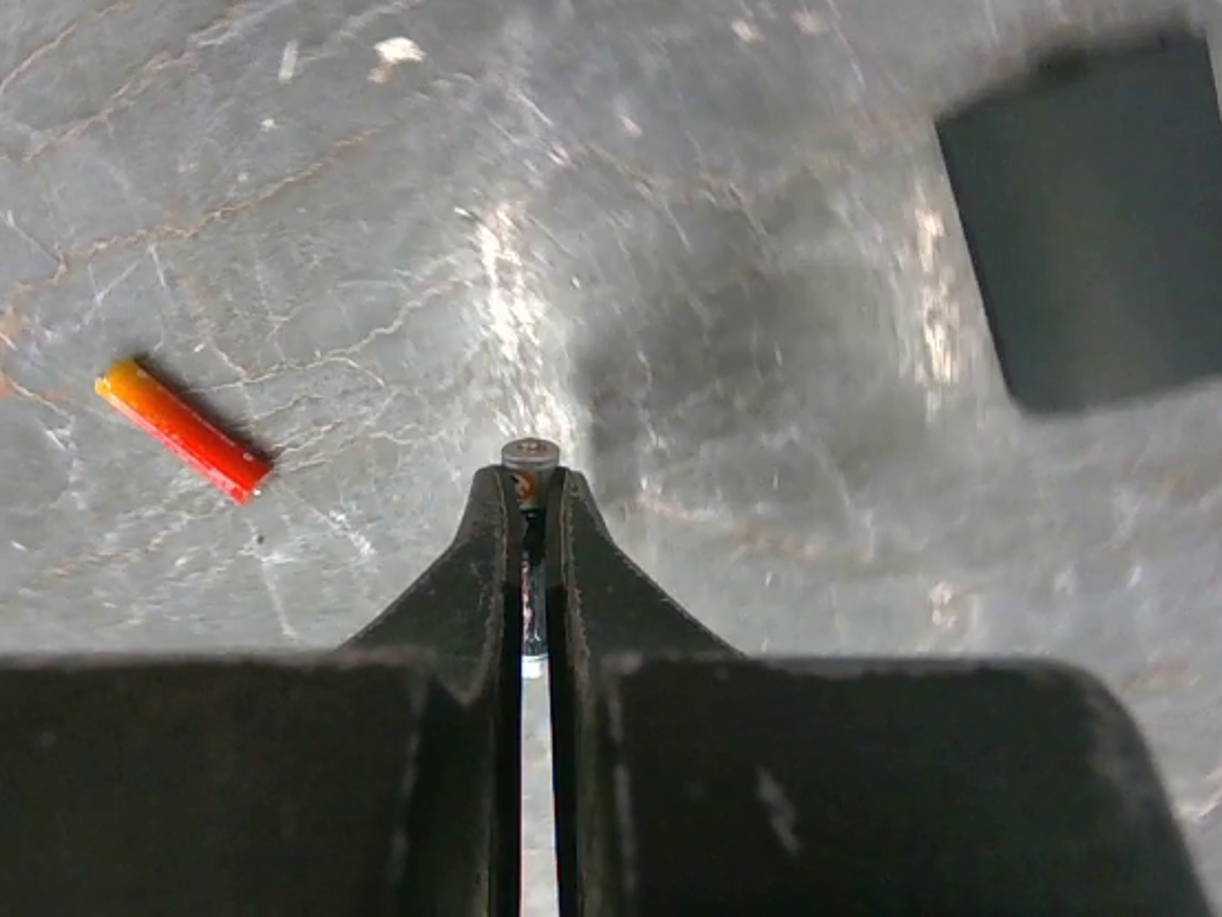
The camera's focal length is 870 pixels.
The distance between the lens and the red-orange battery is 19.3 cm.
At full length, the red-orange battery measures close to 4.2 cm.
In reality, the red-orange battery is 1.4 cm wide.
